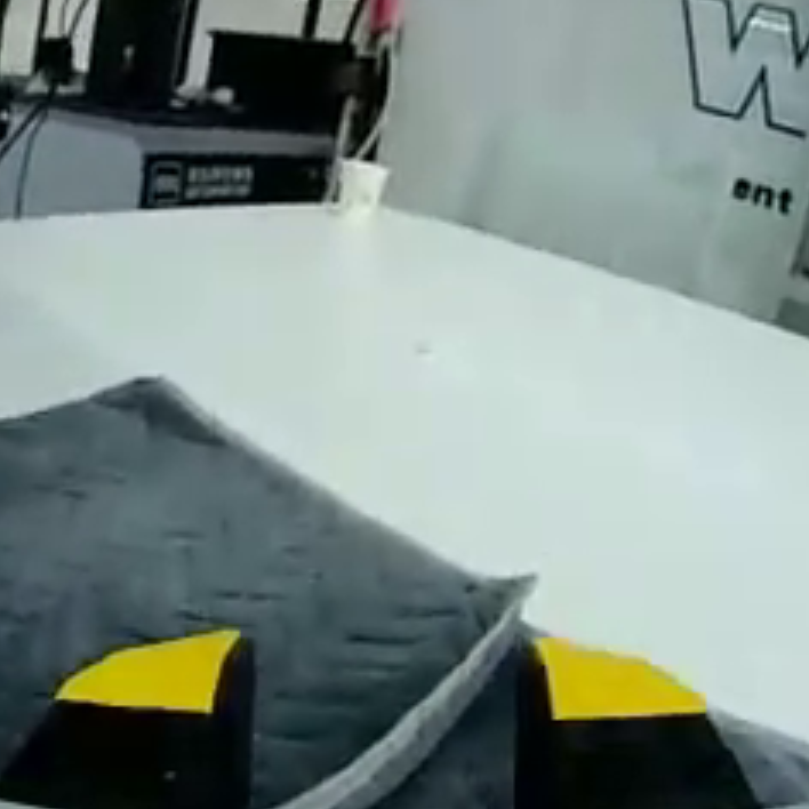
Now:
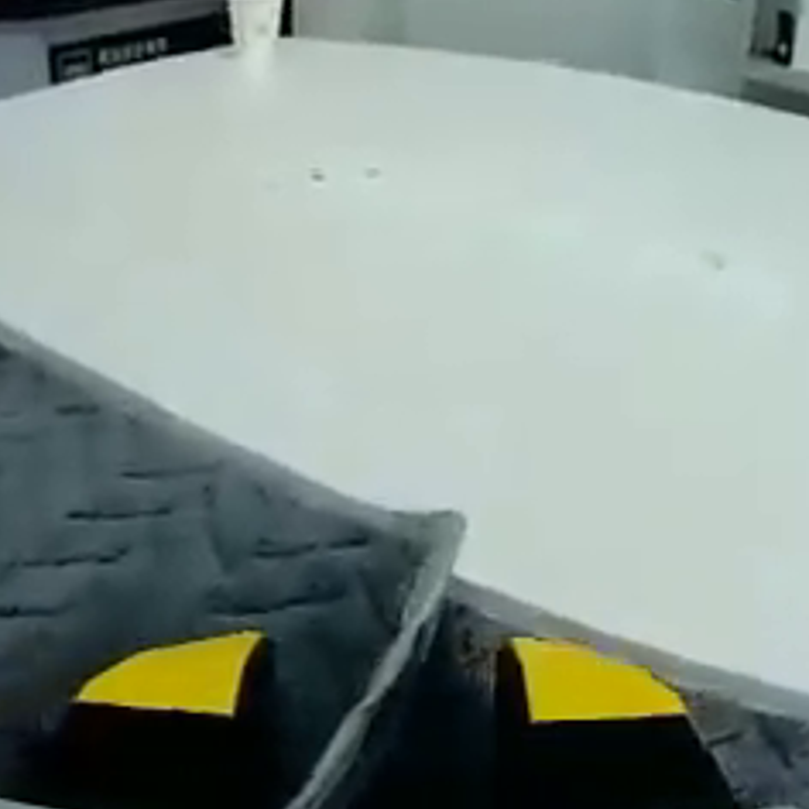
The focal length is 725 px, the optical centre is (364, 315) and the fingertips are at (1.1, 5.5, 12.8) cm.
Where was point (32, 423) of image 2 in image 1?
[248, 490]
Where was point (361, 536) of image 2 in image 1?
[462, 593]
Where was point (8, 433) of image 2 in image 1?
[230, 493]
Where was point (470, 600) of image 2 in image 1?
[529, 633]
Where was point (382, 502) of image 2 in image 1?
[480, 571]
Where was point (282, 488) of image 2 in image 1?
[421, 555]
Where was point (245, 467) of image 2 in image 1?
[395, 541]
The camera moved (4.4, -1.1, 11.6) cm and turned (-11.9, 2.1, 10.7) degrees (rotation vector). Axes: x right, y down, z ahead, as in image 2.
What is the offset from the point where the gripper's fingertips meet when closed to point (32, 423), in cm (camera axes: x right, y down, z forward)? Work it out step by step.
Match in image 1: (248, 490)
Lens distortion: too large to triangulate
Estimated depth ≈ 18.8 cm
Right of the camera ≈ -9.4 cm
Down from the camera ≈ 3.1 cm
From the fingertips = (right, down, depth) - fingertips = (-9.4, 3.1, 18.8) - (1.1, 5.5, 12.8) = (-10.5, -2.4, 6.0) cm
If I closed now, would that point be between the fingertips? no
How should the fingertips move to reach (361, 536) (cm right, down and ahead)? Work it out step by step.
Match in image 1: (462, 593)
Lens distortion: too large to triangulate
Estimated depth ≈ 15.9 cm
Right of the camera ≈ -0.1 cm
Down from the camera ≈ 5.0 cm
From the fingertips = (right, down, depth) - fingertips = (-0.1, 5.0, 15.9) - (1.1, 5.5, 12.8) = (-1.2, -0.5, 3.1) cm
If I closed now, would that point be between the fingertips? no
